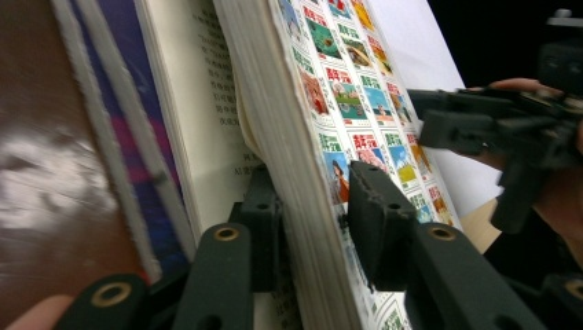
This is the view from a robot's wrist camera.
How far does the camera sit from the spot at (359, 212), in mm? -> Its depth is about 86 mm.
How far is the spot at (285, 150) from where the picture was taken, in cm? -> It's roughly 8.9 cm from the lens.
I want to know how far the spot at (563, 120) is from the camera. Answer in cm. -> Roughly 18.3 cm from the viewpoint.
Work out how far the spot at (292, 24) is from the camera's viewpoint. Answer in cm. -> Approximately 12.2 cm.
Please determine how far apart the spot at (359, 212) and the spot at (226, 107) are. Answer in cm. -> The distance is about 6.4 cm.
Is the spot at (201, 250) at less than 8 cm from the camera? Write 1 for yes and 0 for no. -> 1
